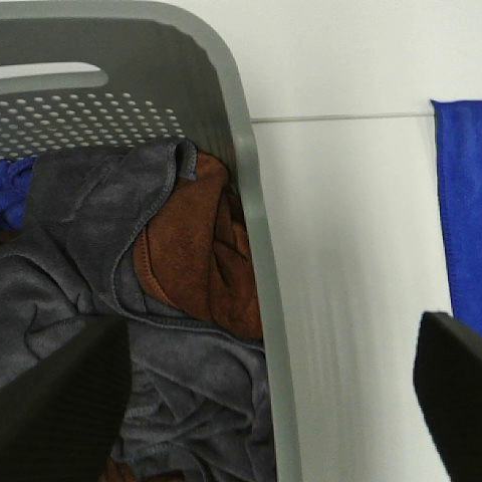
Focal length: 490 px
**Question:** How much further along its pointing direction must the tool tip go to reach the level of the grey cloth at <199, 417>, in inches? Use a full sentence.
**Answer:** Depth-wise, along the approach, the grey cloth at <199, 417> lies in front of the fingers by 6.8 in.

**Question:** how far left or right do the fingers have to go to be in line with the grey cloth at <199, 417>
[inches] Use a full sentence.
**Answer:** Centering the tool tip on the grey cloth at <199, 417> calls for a sideways translation of 1.9 in left.

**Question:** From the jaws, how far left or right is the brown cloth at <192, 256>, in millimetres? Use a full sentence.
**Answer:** The side offset from the fingertips to the brown cloth at <192, 256> works out to 53 mm left.

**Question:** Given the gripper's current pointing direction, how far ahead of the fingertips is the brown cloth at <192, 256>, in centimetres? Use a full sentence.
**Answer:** Along the tool axis, the brown cloth at <192, 256> sits beyond the tool tip by 21.4 cm.

